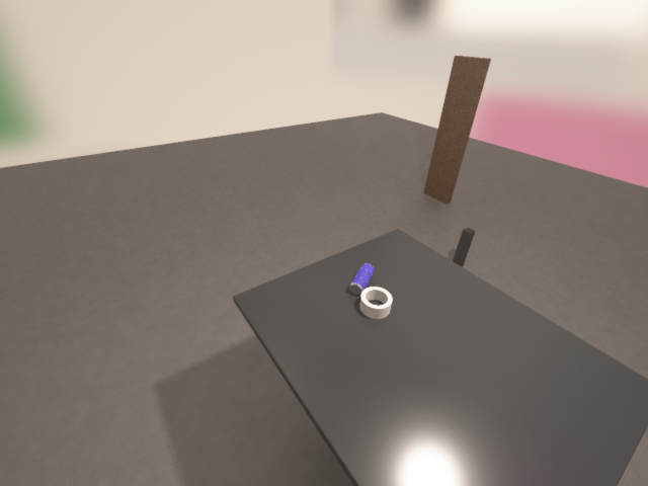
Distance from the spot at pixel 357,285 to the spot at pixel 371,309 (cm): 10.9 cm
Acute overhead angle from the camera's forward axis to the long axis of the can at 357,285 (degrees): 24°
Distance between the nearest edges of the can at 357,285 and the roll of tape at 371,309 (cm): 1.1 cm
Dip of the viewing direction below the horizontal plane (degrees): 34°
